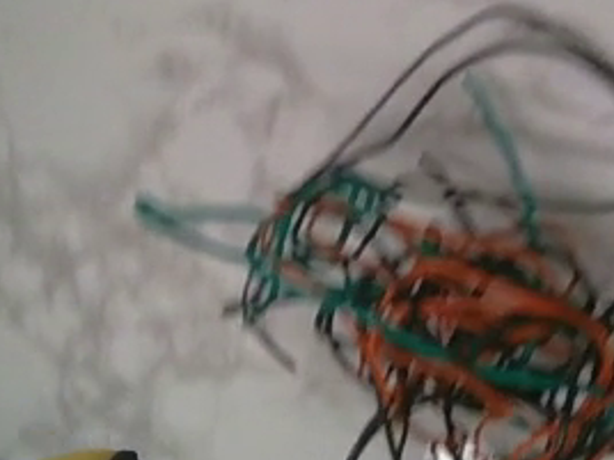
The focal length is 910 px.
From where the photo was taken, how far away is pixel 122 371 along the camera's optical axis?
425 mm

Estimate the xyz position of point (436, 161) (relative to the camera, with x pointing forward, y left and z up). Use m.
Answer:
(0.311, -0.045, 0.024)

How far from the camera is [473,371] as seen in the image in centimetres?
25.6

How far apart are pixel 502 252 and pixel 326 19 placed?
0.130 metres

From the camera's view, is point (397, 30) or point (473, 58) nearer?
point (473, 58)

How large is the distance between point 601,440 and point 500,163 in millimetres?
92

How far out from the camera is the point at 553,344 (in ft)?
0.838

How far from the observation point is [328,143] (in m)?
0.344

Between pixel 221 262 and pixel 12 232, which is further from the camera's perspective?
pixel 12 232

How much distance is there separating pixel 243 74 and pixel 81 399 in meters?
0.178

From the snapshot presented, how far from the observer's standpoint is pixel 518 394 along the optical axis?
262 mm

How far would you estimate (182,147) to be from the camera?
0.399 meters

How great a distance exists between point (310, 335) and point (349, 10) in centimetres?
12.4

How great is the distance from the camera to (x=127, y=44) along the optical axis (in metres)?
0.425

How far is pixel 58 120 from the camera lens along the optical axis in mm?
460

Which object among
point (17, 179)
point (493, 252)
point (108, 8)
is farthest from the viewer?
point (17, 179)

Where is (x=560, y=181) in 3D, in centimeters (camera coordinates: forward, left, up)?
(28.0, -8.0, 1.5)

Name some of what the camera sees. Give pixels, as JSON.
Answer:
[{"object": "cables", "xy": [461, 326]}]
